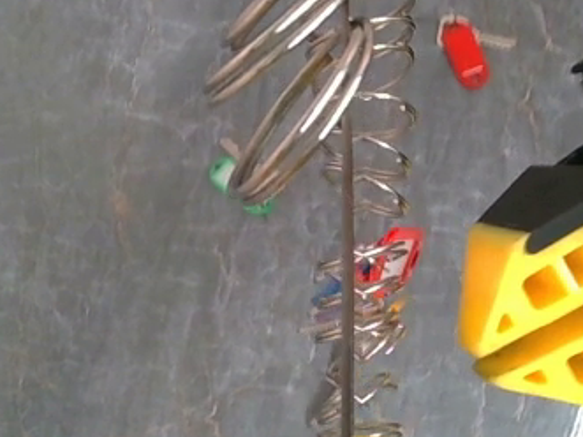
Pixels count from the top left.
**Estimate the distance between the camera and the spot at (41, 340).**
18.0 inches

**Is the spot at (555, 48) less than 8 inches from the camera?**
no

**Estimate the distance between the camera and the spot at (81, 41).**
19.3 inches

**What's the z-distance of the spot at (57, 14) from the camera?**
19.5 inches

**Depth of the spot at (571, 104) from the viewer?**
18.0 inches

